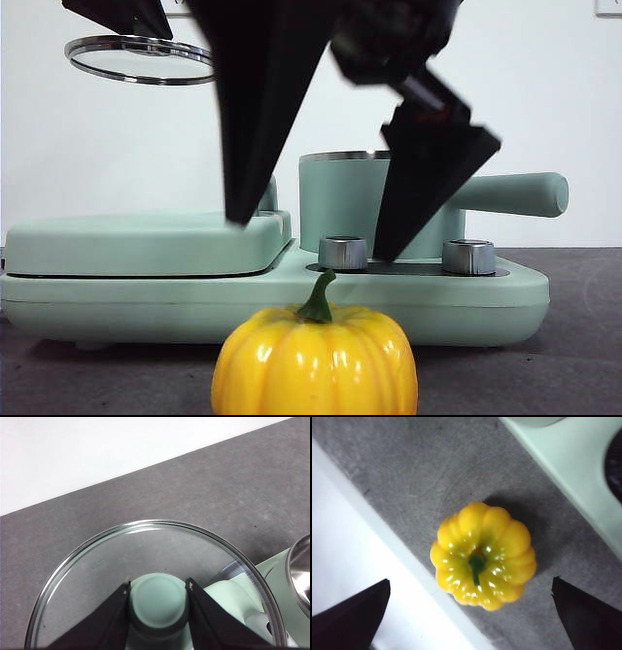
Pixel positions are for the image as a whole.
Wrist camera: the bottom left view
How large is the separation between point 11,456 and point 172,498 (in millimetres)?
338

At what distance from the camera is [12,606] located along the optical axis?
1.264 feet

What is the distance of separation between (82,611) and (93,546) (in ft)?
0.689

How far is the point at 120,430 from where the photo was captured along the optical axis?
0.481m

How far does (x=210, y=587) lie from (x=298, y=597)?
108 millimetres

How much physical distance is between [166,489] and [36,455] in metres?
0.287

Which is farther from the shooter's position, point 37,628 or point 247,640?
point 37,628

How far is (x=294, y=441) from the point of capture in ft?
2.185

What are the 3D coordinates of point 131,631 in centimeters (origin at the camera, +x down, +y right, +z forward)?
(4.8, -1.3, 10.7)

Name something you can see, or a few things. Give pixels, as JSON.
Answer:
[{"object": "glass lid", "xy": [155, 577]}]

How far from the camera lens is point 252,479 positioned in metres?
0.570

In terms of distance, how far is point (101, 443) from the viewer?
1.583ft

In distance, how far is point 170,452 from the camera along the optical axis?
603 millimetres

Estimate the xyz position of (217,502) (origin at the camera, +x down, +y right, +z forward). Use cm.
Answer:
(-7.4, 14.0, 52.6)

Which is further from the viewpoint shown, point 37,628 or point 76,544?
point 76,544

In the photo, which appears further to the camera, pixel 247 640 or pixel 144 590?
pixel 144 590

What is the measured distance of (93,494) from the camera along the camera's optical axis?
0.538 metres

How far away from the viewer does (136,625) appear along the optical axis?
0.100m
